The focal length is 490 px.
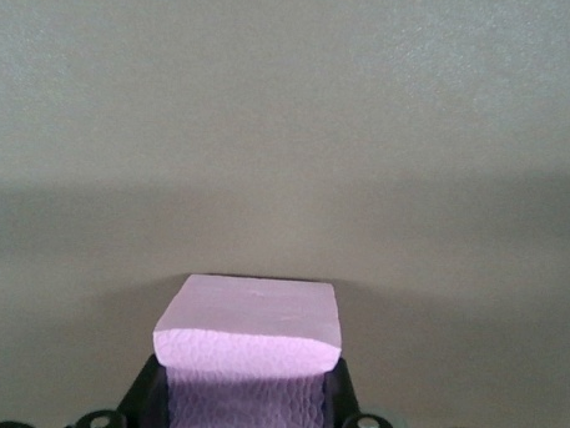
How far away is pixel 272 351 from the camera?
0.466 ft

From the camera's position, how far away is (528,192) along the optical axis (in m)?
0.203

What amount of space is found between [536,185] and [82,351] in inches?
8.20

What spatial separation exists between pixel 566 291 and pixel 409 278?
0.227ft

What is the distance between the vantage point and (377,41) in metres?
0.192

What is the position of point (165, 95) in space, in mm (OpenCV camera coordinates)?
(-48, -48, 194)

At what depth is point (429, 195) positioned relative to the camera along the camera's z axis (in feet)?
0.665

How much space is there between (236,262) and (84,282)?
0.066 m

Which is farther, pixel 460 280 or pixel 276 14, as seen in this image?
pixel 460 280

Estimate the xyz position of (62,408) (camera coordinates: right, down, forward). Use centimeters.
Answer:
(-10.1, 8.8, 21.7)

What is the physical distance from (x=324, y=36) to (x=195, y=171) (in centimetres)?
7.5

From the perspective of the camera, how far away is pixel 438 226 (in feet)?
0.673

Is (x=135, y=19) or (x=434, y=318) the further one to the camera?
(x=434, y=318)

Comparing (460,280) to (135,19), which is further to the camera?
(460,280)

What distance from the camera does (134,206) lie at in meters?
0.201

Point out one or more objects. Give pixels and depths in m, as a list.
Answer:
- pale purple block (246,388): 0.144 m

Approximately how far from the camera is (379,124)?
197mm

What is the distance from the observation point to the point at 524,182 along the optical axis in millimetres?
202
